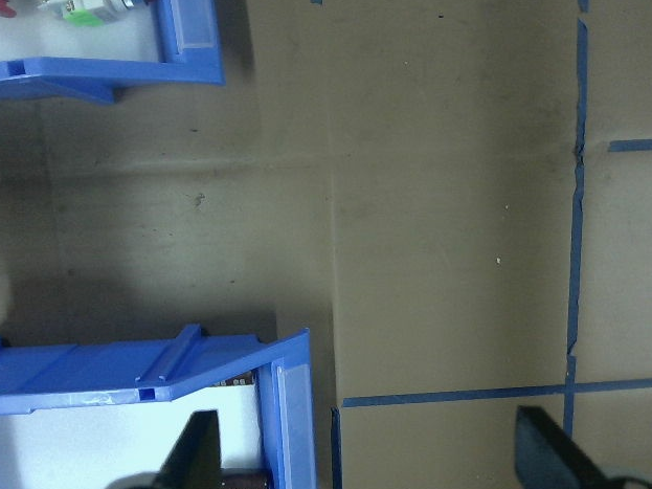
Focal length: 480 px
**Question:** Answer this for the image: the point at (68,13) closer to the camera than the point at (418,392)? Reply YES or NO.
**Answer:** YES.

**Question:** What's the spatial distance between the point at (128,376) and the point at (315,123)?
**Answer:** About 10.3 inches.

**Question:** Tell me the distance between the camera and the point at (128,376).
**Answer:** About 14.4 inches.

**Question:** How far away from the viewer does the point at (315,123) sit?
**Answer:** About 17.2 inches.

